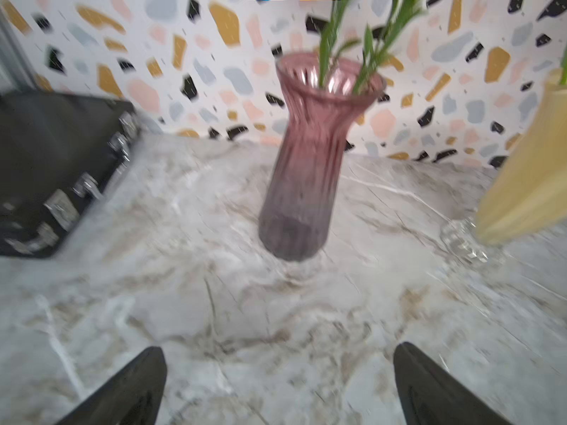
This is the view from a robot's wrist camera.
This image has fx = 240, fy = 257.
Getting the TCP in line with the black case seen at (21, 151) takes 34.1 cm to the left and 2.3 cm up.
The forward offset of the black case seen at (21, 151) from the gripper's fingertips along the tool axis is 26.0 cm.
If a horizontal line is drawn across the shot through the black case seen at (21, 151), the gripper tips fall below it.
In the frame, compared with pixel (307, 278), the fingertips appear lower.
